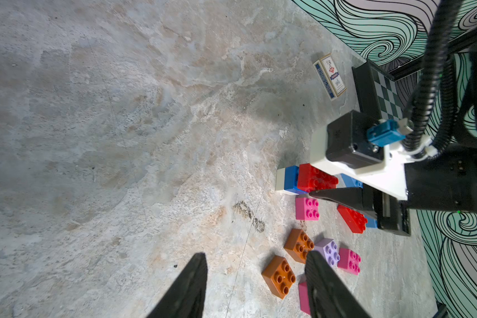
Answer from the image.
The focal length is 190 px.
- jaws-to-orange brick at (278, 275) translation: 2.9 cm right, 14.7 cm down and 8.4 cm forward
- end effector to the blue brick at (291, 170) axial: 16.9 cm
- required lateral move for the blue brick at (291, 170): right
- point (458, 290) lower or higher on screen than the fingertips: lower
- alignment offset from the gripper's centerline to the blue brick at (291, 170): 5.2 cm right and 5.8 cm down
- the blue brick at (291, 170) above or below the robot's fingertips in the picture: above
